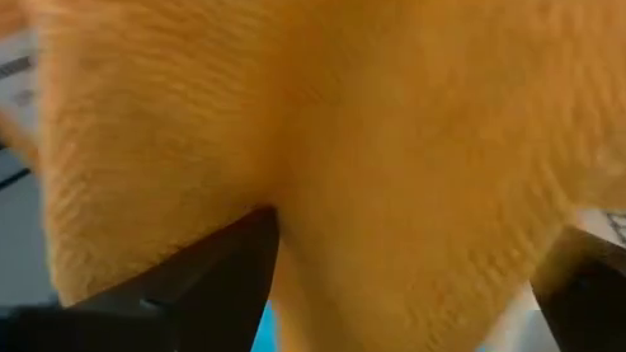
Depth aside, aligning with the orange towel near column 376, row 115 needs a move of 1cm to the left and 3cm up.
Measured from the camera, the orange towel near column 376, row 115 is 8cm away.
